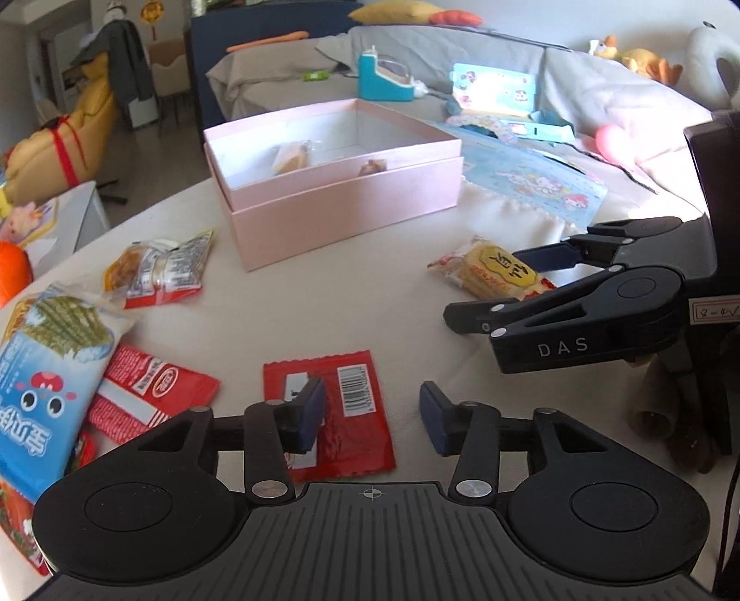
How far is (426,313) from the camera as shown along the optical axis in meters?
0.217

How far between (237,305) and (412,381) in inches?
4.94

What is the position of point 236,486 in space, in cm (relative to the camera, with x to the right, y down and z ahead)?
(-6.3, 8.4, 13.7)

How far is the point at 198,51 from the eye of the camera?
3.984ft

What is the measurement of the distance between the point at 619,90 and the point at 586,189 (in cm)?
45.2

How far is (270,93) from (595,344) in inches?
56.94

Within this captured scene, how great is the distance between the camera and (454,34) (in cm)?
96.7

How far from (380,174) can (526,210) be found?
156mm

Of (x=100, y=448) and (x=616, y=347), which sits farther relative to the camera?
(x=100, y=448)

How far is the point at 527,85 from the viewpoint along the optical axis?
0.840m

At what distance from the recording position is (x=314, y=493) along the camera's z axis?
6.0 cm

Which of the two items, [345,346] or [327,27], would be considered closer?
[345,346]

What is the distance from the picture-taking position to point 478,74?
33.37 inches

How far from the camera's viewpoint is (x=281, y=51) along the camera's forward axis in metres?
1.301

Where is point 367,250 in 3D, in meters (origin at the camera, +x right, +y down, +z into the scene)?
(-0.003, -0.042, 0.262)

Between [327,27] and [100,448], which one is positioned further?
[327,27]

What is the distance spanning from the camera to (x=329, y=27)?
143.2 centimetres

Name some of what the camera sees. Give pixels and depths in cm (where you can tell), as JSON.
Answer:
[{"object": "red snack packet", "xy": [352, 426], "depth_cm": 15.9}, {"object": "open pink box", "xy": [342, 199], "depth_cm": 24.6}, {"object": "yellow rice-cracker pack", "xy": [495, 273], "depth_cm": 21.3}, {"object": "blue seaweed bag", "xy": [42, 370]}, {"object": "clear-wrapped snack", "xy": [162, 268]}]
